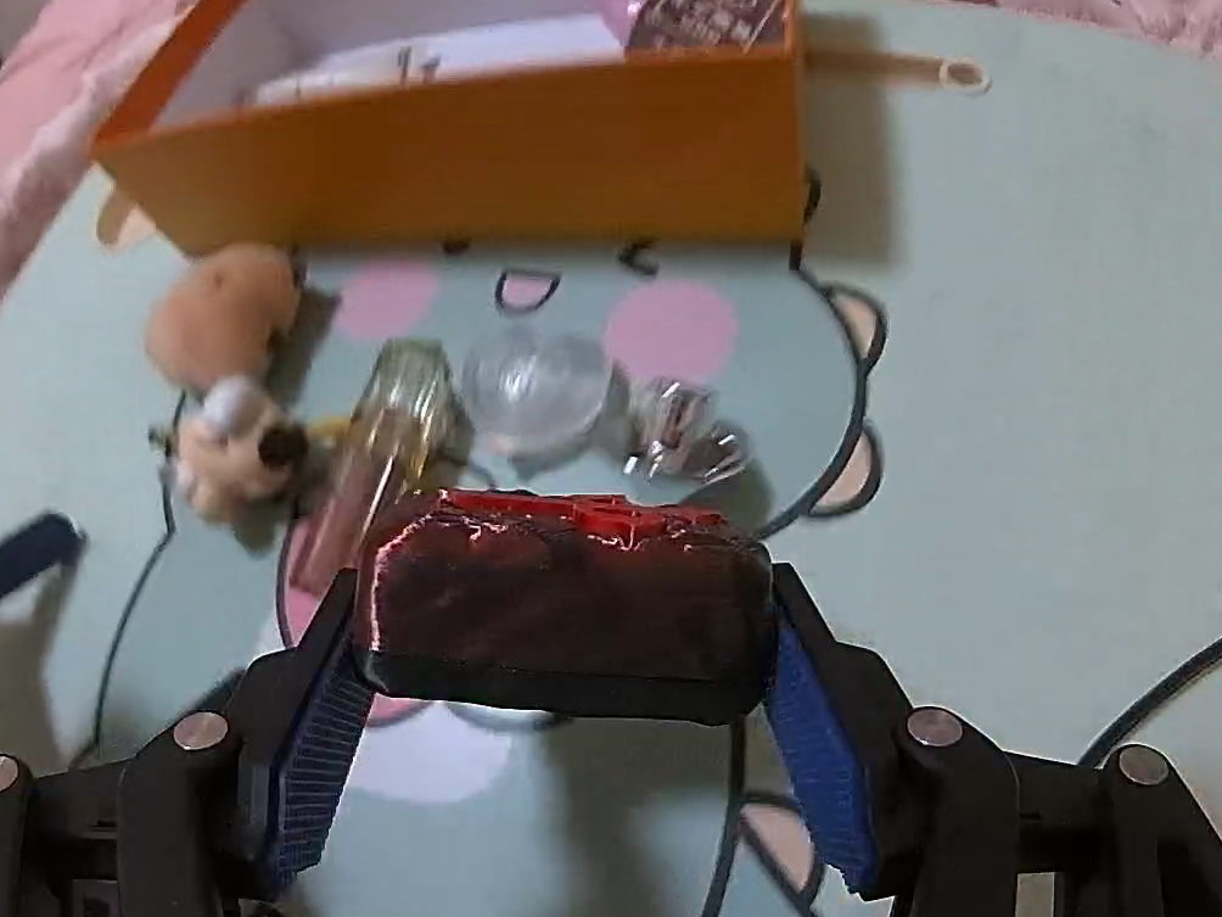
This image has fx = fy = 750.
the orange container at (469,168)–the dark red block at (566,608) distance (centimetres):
13.9
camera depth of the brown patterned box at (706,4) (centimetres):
22.0
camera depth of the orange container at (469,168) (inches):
7.9
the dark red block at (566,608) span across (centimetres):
3.2
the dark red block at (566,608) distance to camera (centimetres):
10.0
